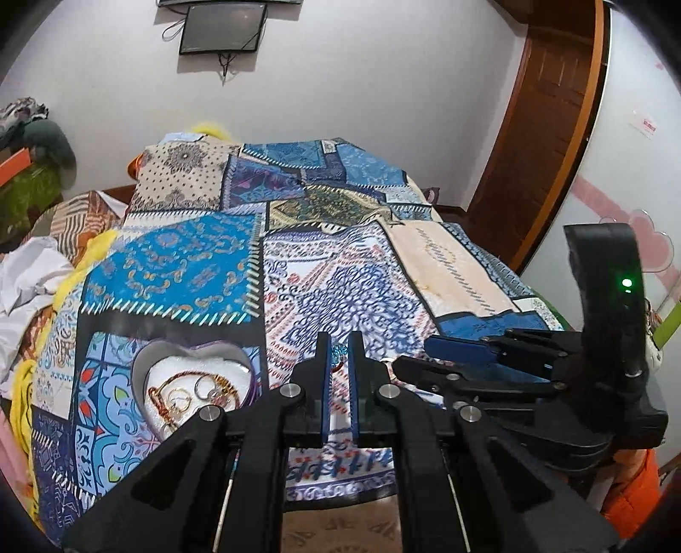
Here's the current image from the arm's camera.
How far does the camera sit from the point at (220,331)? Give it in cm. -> 23.1 cm
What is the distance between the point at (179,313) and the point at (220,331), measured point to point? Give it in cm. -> 4.9 cm
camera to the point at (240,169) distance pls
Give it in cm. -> 57.7 cm
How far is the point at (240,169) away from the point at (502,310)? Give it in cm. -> 62.0 cm
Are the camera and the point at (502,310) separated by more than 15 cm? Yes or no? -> yes
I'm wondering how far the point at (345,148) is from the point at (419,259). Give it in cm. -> 60.7 cm
